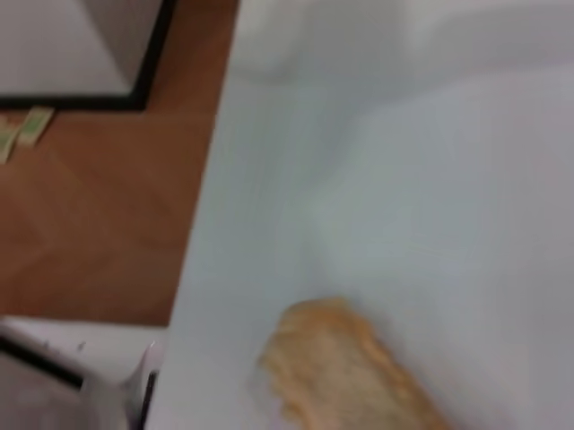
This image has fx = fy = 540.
How far back from the lens is the surface at 439,129?

14.1 inches.

i need the depth for the surface at 544,181

12.9 inches.

How far would I have to move to get from the surface at 249,285 to the surface at 491,396 in a straight line?

5.5 inches.

Can you tell how far the surface at 249,285 is from the camera?

12.4 inches.

distance from camera to the surface at 491,396?

10.6 inches.

Does the surface at 378,390 lie beyond 13 inches of the camera? Reply YES or NO.

NO.

Is the surface at 429,111 at less than 21 inches from the camera? Reply YES or NO.

YES.

